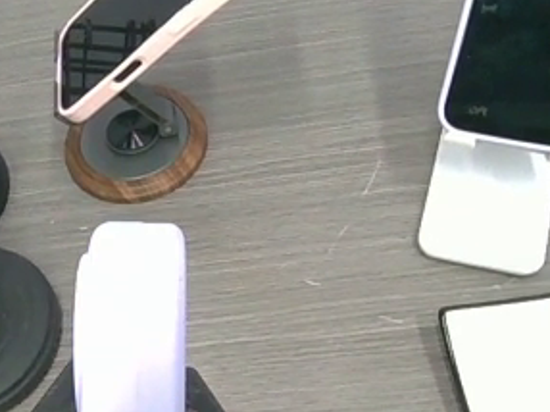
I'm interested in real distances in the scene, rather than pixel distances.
- Distance of the spot at pixel [350, 158] relative to the spot at pixel [343, 12]? Answer in a sentence.
- From the spot at pixel [343, 12] to the spot at pixel [350, 158] it is 5.0 inches.
- i need the depth for the spot at pixel [10, 218]
Answer in a sentence.
- In this image, the depth of the spot at pixel [10, 218] is roughly 18.1 inches.
- Can you tell how far the spot at pixel [331, 305] is from the camera? Answer in a sentence.
- The depth of the spot at pixel [331, 305] is 16.7 inches.
- Find the distance between the spot at pixel [10, 218] and the spot at pixel [331, 305]. Answer in a sentence.
- The distance of the spot at pixel [10, 218] from the spot at pixel [331, 305] is about 8.1 inches.
